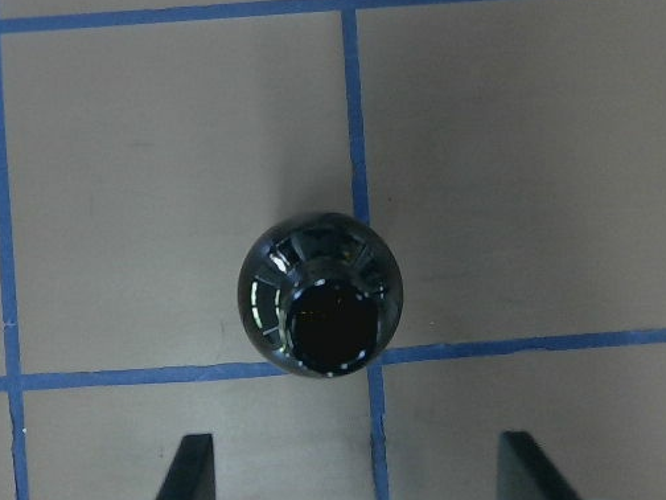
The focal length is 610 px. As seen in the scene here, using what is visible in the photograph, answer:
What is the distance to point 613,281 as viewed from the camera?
42.5 centimetres

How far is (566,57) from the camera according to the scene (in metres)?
0.419

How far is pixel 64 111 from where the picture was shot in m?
0.401

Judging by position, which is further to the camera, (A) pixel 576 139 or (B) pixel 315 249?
(A) pixel 576 139

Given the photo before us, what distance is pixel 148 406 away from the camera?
0.410 meters

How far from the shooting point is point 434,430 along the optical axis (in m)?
0.422

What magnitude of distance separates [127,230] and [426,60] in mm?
232

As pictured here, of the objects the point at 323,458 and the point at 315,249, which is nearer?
the point at 315,249

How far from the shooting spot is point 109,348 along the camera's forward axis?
16.04 inches

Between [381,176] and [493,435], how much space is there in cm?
19.2

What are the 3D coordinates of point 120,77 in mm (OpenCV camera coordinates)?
(-142, -116, 402)

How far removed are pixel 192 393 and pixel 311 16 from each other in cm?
26.7

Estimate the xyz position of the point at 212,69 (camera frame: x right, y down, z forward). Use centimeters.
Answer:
(-8.1, -12.1, 40.6)

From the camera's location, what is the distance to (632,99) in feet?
1.385

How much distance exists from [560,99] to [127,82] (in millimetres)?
293

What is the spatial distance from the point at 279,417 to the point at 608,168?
0.280 m

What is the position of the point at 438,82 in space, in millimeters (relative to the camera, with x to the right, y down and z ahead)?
(71, -113, 414)

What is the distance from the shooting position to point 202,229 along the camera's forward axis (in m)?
0.409

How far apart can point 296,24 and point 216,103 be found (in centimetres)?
7.6

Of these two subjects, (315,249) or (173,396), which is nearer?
(315,249)

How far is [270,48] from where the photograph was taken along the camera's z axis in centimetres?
40.7
